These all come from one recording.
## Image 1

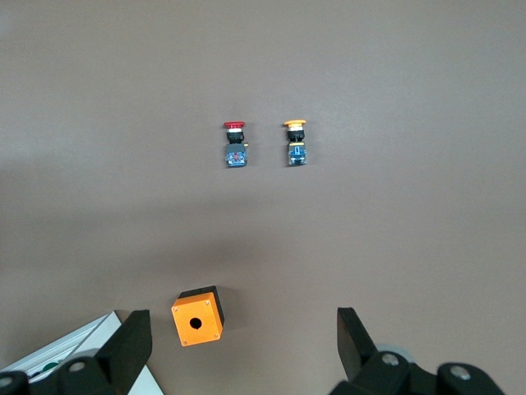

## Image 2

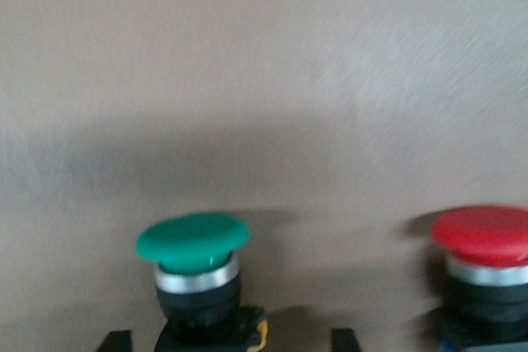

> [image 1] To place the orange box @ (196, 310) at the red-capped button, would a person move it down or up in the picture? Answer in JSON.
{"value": "up"}
